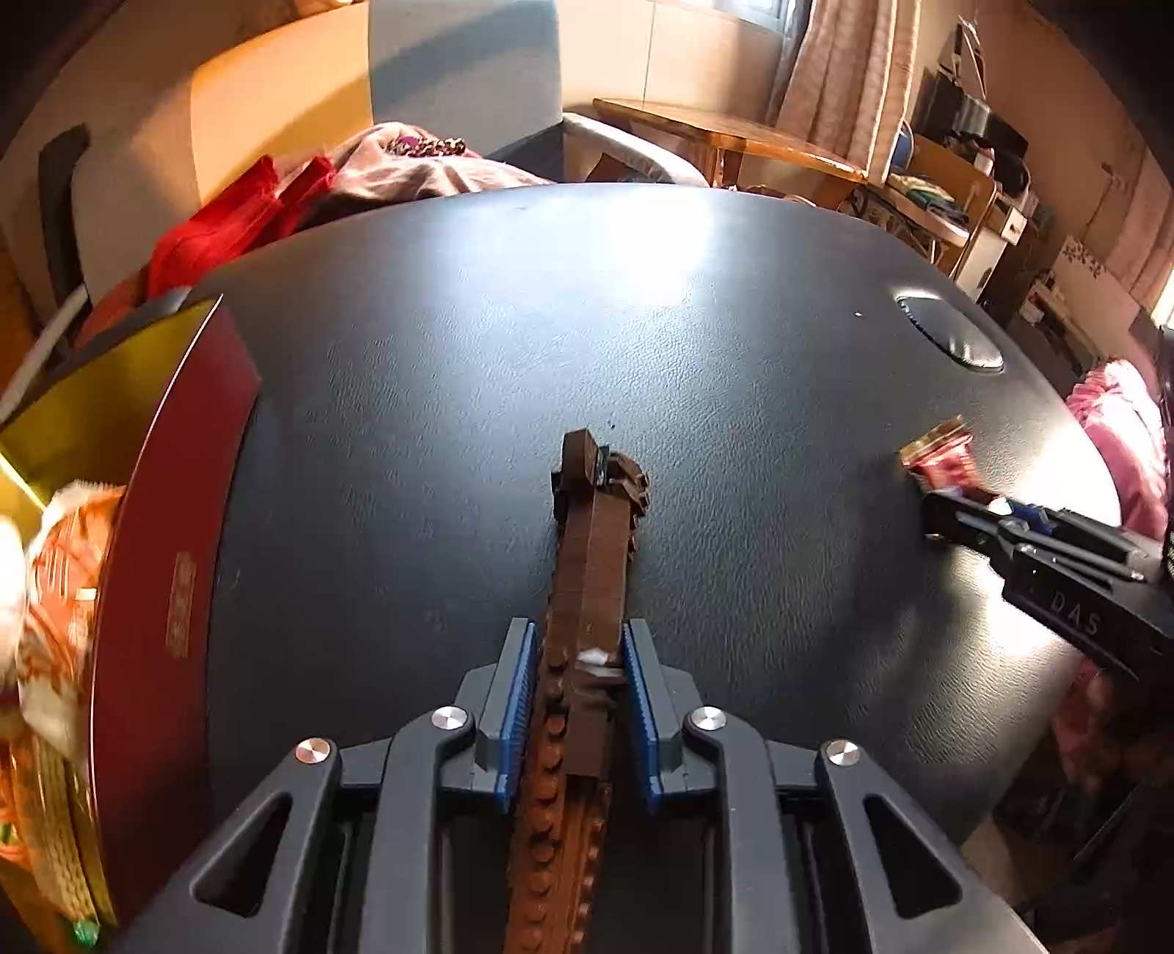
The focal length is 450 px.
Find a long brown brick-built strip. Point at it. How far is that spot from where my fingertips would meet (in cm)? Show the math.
Where the fingertips would meet: at (577, 629), depth: about 13.1 cm
Long brown brick-built strip: at (601, 492), depth: about 13.3 cm
Ahead = object depth - fingertip depth = 13.3 - 13.1 = 0.2 cm
Right of the fingertips: about 0.7 cm
Down from the fingertips: about -4.1 cm
Distance = sqrt(ahead^2 + right^2 + down^2) = sqrt(0.2^2 + 0.7^2 + (-4.1)^2) = 4.2 cm
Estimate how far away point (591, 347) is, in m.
0.209
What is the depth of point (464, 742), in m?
0.075
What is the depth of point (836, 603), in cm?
14.4
